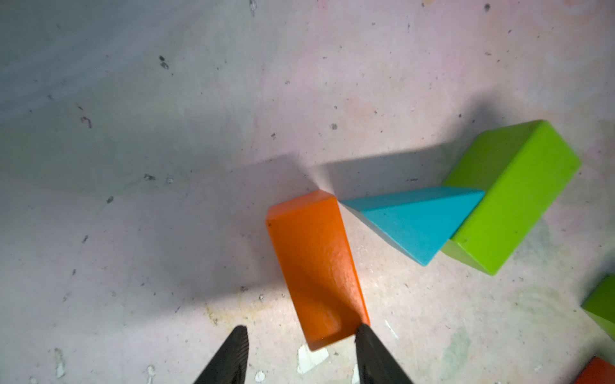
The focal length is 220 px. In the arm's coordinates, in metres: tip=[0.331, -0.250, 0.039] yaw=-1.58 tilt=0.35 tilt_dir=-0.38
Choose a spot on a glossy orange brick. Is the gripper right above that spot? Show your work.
Glossy orange brick: pixel (334, 319)
Where the gripper would land: (302, 323)
Gap right in the picture ~ 0.012 m
Gap up in the picture ~ 0.005 m
Picture right, in the arm's axes = (cos(yaw), sin(yaw)) = (cos(-1.58), sin(-1.58)) = (-0.009, -1.000)
Picture up, in the arm's axes = (-sin(yaw), cos(yaw)) = (1.000, -0.009)
Move = gap right * picture right + gap up * picture up = 0.012 * (-0.009, -1.000) + 0.005 * (1.000, -0.009) = (0.005, -0.012) m
New position = tip + move = (0.331, -0.250) + (0.005, -0.012) = (0.336, -0.262) m
Distance to move = sqrt(0.005**2 + (-0.012)**2) = 0.013 m
Lined up (within 0.02 m)? 0.013 < 0.02, so yes
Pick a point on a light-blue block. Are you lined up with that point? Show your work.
Light-blue block: pixel (415, 219)
Where the gripper would land: (302, 323)
Gap right in the picture ~ 0.047 m
Gap up in the picture ~ 0.043 m
Picture right, in the arm's axes = (cos(yaw), sin(yaw)) = (cos(-1.58), sin(-1.58)) = (-0.009, -1.000)
Picture up, in the arm's axes = (-sin(yaw), cos(yaw)) = (1.000, -0.009)
Move = gap right * picture right + gap up * picture up = 0.047 * (-0.009, -1.000) + 0.043 * (1.000, -0.009) = (0.043, -0.047) m
New position = tip + move = (0.331, -0.250) + (0.043, -0.047) = (0.374, -0.297) m
Distance to move = sqrt(0.043**2 + (-0.047)**2) = 0.064 m
Lined up (within 0.02 m)? 0.064 >= 0.02, so no
